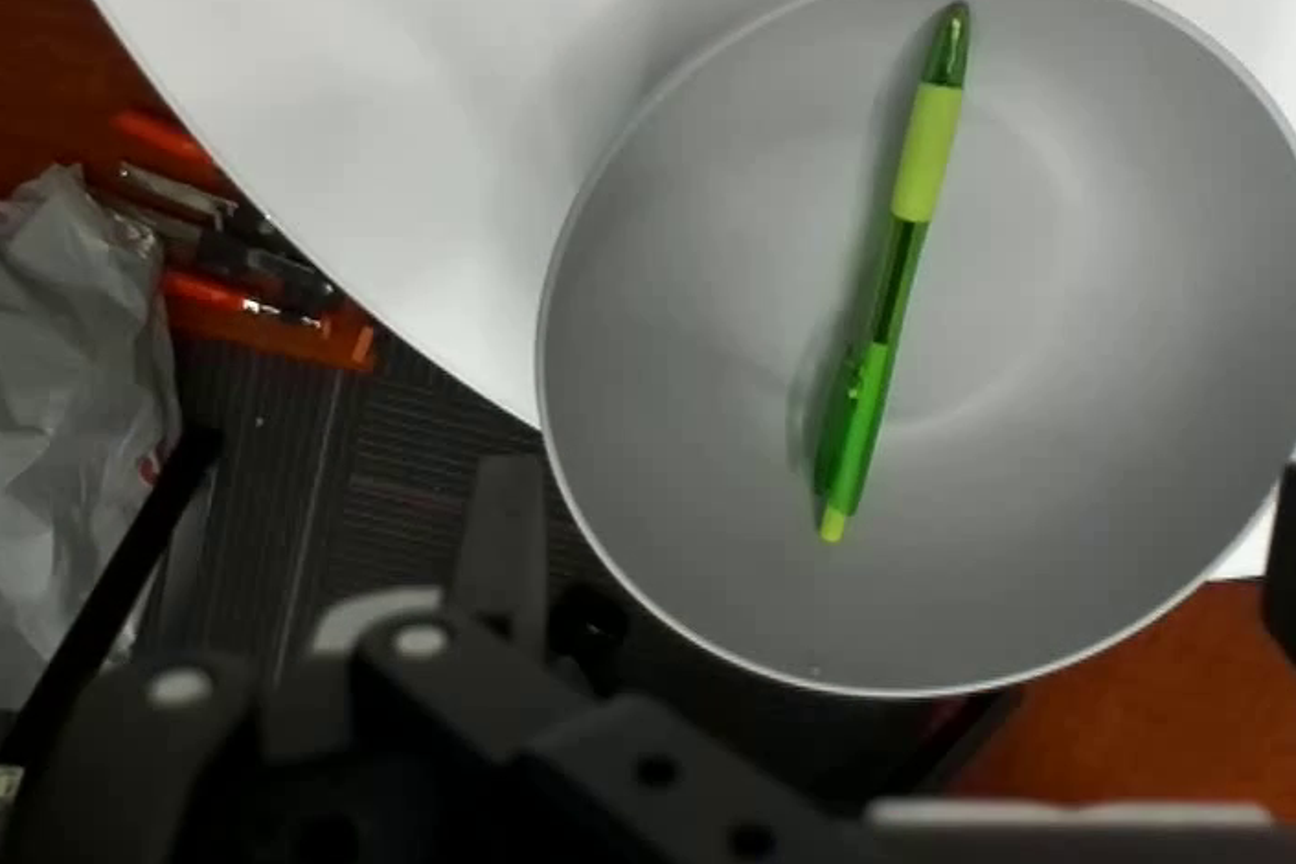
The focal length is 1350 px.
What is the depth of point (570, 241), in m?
0.268
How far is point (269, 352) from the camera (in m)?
1.158
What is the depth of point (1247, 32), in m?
0.326
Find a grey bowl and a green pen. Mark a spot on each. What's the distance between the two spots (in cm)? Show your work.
Grey bowl: at (1116, 342), depth ≈ 33.8 cm
Green pen: at (863, 379), depth ≈ 32.3 cm
Difference across the image ≈ 6.7 cm
Depth difference = 33.8 - 32.3 = 1.5 cm
Distance = √(difference across the image² + depth difference²) = √(6.7² + 1.5²) = 6.9 cm
